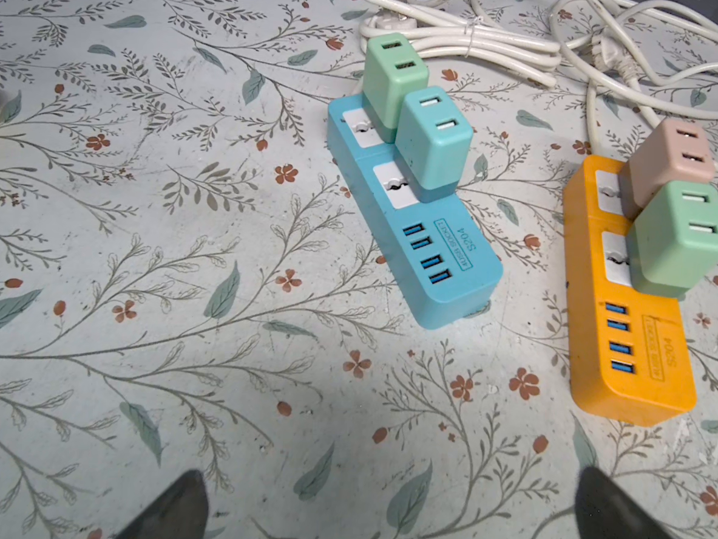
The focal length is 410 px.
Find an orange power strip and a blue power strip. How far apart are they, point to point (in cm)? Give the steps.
Orange power strip: pixel (626, 330), depth ~ 21.9 cm
Blue power strip: pixel (444, 262), depth ~ 22.6 cm
Offset in the image plane ~ 10.3 cm
Depth offset = 22.6 - 21.9 = 0.7 cm
Total distance = sqrt(offset in the image plane**2 + depth offset**2) = sqrt(10.3**2 + 0.7**2) = 10.3 cm
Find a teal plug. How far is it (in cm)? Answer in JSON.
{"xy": [678, 234], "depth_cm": 19.5}
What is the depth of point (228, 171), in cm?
28.0
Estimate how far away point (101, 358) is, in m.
0.21
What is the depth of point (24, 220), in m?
0.24
